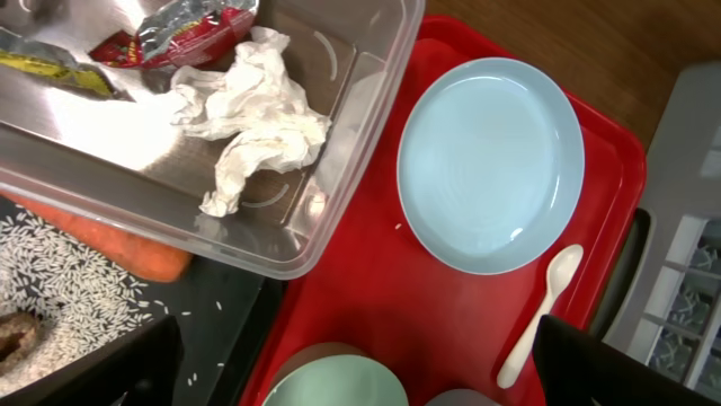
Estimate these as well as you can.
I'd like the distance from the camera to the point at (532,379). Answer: 37.4cm
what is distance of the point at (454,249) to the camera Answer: 32.9cm
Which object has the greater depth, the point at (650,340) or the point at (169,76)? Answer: The point at (650,340)
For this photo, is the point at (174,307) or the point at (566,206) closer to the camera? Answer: The point at (174,307)
